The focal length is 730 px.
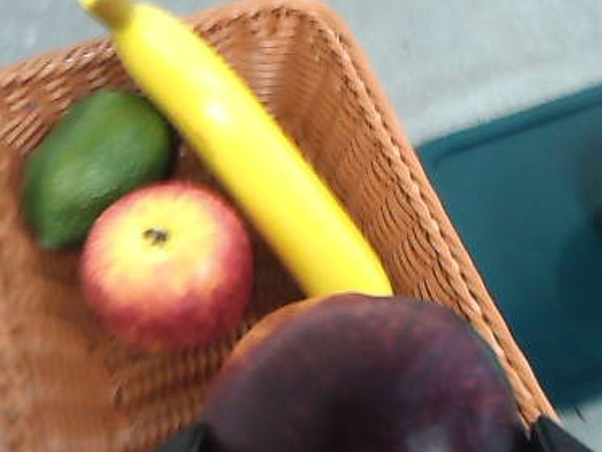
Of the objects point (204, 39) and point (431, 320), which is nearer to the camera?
point (431, 320)

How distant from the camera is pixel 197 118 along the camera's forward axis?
340 mm

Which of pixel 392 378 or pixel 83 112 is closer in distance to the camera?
pixel 392 378

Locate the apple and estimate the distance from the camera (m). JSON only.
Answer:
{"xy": [165, 263], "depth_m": 0.296}

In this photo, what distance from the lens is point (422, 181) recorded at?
12.89 inches

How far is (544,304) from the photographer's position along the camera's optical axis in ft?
1.18

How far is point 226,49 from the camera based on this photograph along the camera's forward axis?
0.38 meters

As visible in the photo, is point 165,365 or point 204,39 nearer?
point 165,365

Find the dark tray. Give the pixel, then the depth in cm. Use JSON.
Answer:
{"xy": [539, 249], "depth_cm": 37.6}

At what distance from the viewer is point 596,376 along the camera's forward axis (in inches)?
13.39

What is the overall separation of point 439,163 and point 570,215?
0.08m

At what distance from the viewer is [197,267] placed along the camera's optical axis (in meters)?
0.30

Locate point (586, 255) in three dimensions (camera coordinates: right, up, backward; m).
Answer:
(0.150, -0.015, -0.374)

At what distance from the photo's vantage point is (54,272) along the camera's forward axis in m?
0.35

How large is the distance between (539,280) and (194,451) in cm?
29.2

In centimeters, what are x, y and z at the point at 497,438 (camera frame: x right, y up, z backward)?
(2.8, -3.1, -10.3)

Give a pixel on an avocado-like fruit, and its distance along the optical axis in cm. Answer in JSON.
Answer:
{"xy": [96, 167], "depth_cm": 33.7}

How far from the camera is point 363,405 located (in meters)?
0.10

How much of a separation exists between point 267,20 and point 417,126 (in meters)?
0.10

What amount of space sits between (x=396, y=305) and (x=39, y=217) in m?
0.26
